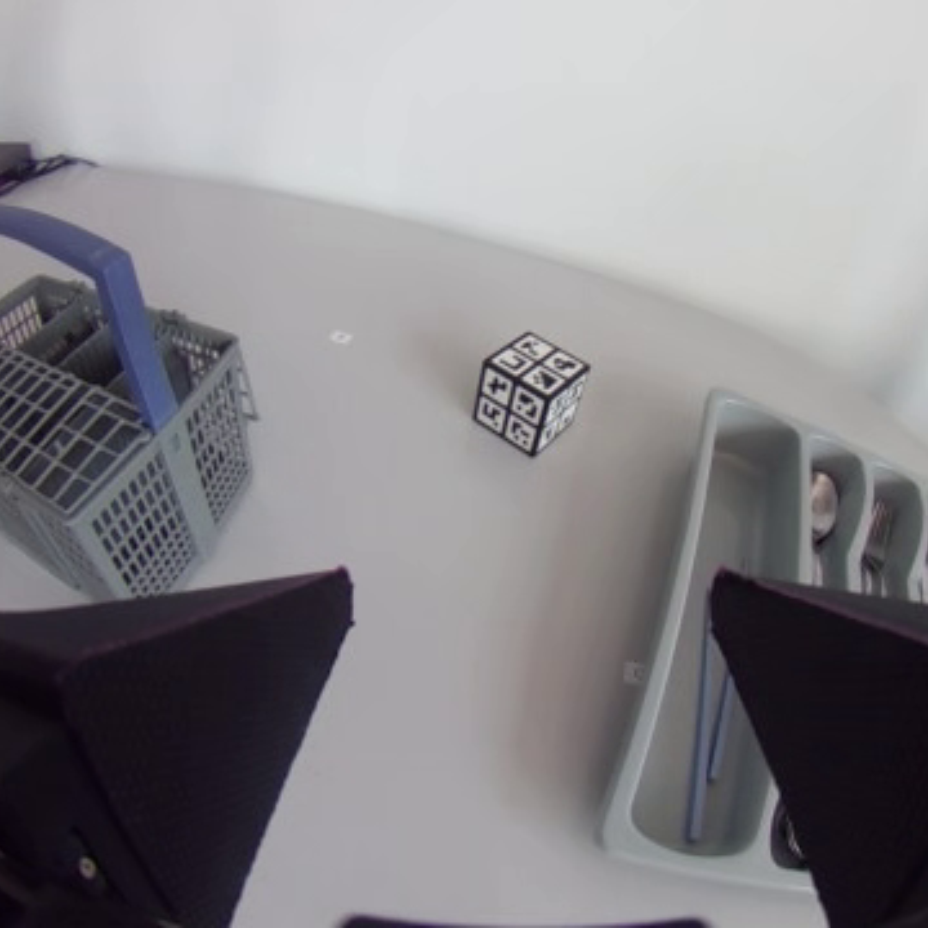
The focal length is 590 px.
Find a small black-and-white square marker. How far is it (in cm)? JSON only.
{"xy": [529, 387], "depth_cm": 41.8}
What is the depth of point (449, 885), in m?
0.224
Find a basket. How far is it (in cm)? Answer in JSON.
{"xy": [78, 398], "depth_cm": 23.8}
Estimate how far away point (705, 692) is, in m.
0.328
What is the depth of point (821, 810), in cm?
6.1
